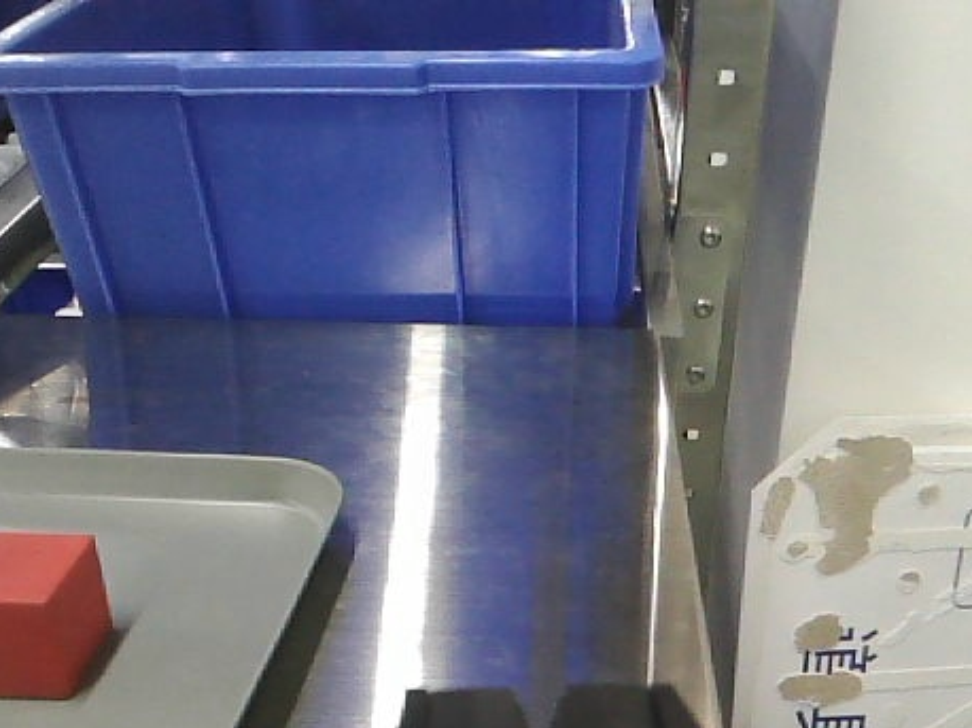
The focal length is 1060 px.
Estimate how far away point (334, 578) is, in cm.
37.4
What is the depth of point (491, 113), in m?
0.534
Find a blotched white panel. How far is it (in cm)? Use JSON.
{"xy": [943, 661], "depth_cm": 92.5}
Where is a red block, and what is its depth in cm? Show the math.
Pixel: (15, 612)
Edges: (18, 531), (18, 697)
Apparent span = 697 - 531 = 166 px
True span ≈ 5.0 cm
Distance = focal length × true span / apparent span = 1060 × 5.0 / 166 = 31.9 cm
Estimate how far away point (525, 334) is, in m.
0.573
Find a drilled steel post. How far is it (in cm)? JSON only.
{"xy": [709, 255], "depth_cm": 69.3}
